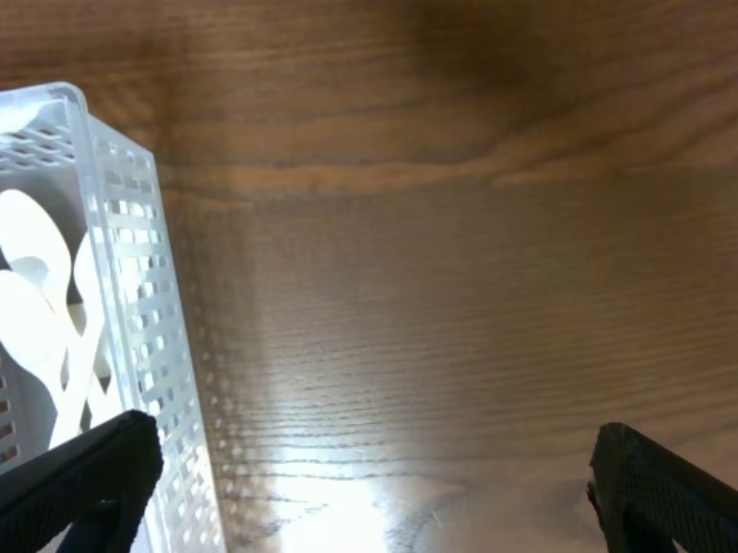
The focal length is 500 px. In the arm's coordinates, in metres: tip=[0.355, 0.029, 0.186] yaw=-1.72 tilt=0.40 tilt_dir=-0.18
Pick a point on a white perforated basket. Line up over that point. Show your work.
White perforated basket: at (148, 277)
Where the gripper would land: (368, 324)
Offset right in the picture ≈ -0.110 m
Offset up in the picture ≈ 0.029 m
Picture right, in the arm's axes = (cos(yaw), sin(yaw)) = (cos(-1.72), sin(-1.72)) = (-0.149, -0.989)
Picture up, in the arm's axes = (-sin(yaw), cos(yaw)) = (0.989, -0.149)
Move = offset right × picture right + offset up × picture up = -0.110 × (-0.149, -0.989) + 0.029 × (0.989, -0.149) = (0.045, 0.104) m
Target = tip + move = (0.355, 0.029) + (0.045, 0.104) = (0.400, 0.133) m
Distance to move = √(0.045² + 0.104²) = 0.113 m
Lined up before moving (within 0.02 m)? 0.113 ≥ 0.02, so no
